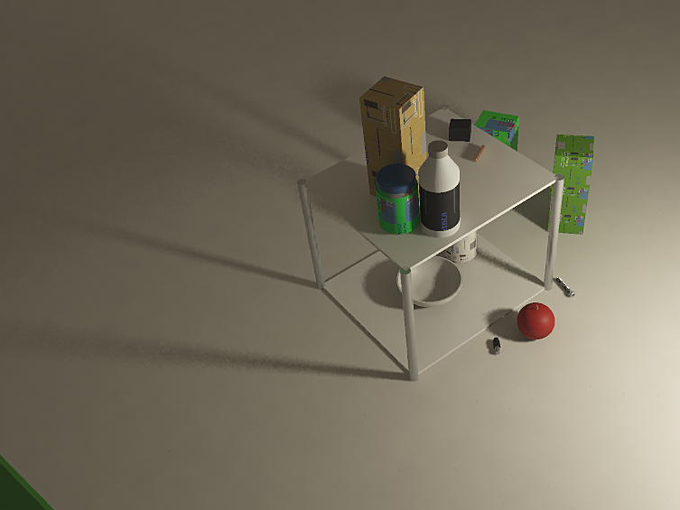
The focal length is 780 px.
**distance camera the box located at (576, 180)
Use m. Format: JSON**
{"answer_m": 1.54}

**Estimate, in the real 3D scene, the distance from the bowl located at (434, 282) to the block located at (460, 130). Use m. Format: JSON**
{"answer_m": 0.32}

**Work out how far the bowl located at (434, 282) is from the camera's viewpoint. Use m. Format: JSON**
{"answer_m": 1.57}

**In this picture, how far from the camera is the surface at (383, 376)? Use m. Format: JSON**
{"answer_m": 1.43}

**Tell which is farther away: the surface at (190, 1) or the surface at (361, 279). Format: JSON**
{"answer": "surface at (190, 1)"}

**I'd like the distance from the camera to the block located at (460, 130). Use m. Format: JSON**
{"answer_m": 1.43}

